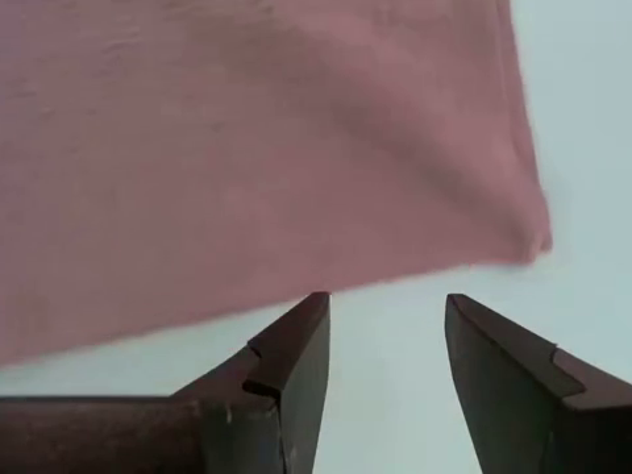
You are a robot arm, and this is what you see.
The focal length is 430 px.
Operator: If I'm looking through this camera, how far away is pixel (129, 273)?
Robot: 0.25 metres
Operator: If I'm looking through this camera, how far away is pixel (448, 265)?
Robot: 0.27 metres
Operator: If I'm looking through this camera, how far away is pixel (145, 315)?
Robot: 0.25 metres
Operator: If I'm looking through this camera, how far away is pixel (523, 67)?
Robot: 0.27 metres
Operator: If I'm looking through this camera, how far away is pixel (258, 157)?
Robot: 0.26 metres
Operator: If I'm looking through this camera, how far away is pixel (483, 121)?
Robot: 0.27 metres
